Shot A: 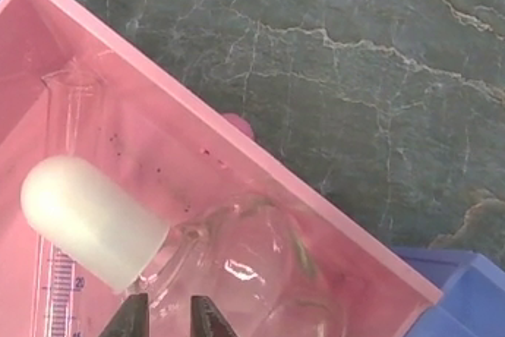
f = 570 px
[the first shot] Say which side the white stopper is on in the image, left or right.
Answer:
left
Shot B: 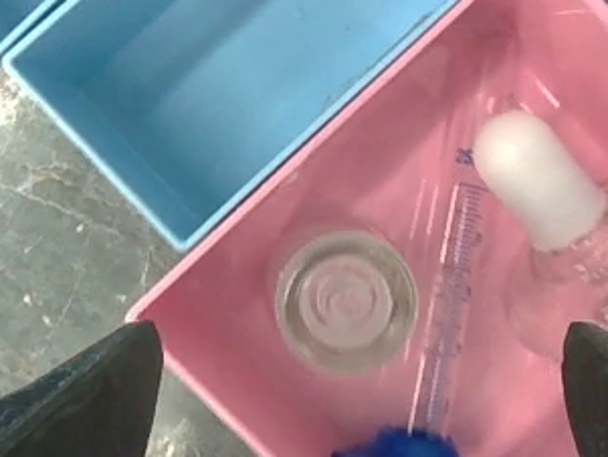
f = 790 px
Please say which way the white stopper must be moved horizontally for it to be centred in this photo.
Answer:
left
